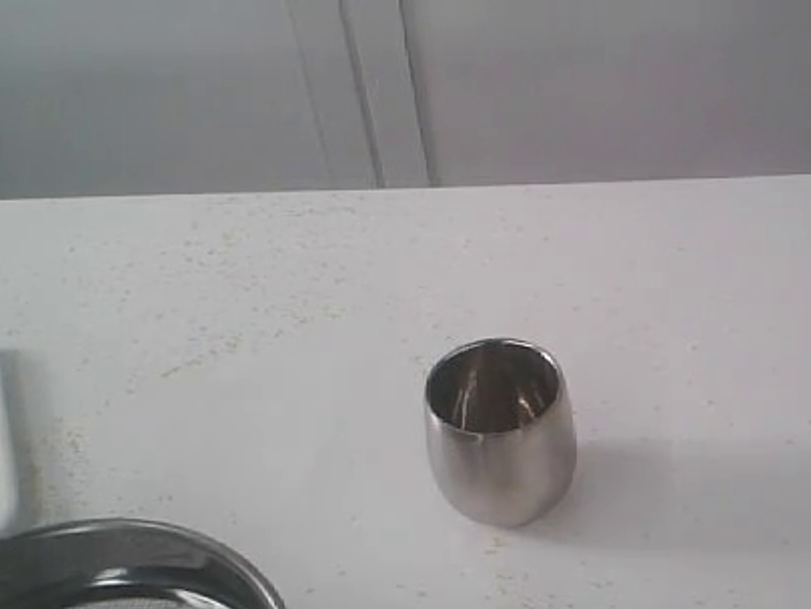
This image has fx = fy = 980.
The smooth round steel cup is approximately 7.3 centimetres in width.
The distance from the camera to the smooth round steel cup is 50.4 centimetres.
